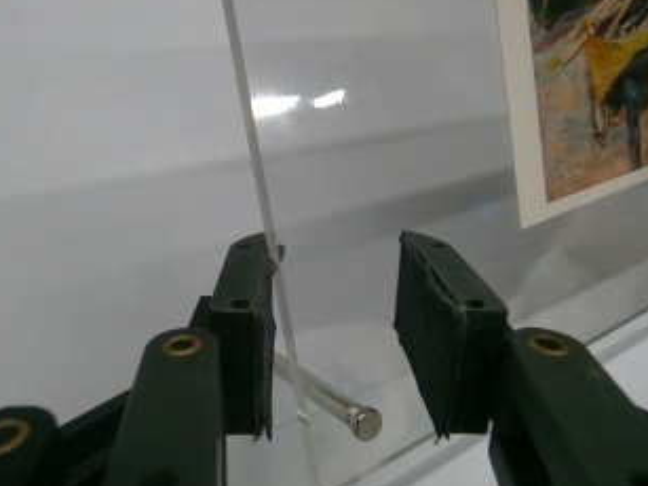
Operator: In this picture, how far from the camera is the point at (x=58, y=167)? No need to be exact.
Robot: Around 19cm.
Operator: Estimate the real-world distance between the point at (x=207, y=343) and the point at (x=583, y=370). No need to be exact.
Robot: Around 6cm.
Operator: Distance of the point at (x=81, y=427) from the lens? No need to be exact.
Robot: Around 6cm.
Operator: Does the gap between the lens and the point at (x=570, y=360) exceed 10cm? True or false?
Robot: False.
